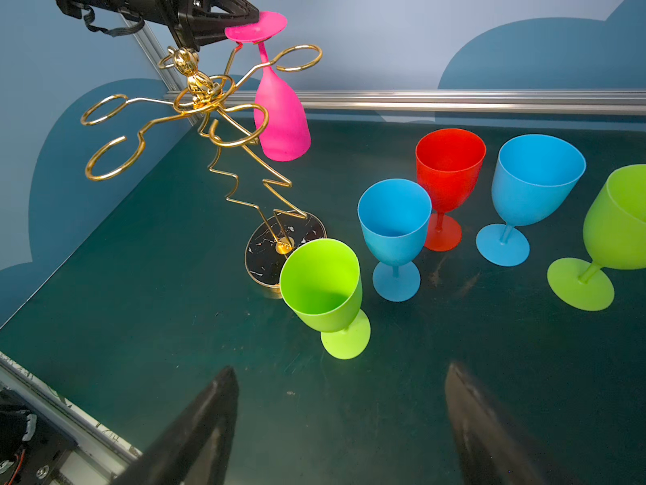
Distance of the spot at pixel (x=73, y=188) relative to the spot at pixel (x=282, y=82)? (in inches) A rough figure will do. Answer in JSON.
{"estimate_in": 26}
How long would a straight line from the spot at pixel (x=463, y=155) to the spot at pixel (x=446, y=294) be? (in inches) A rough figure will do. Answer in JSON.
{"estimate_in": 8}
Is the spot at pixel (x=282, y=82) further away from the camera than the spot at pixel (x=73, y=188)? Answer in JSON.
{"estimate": false}
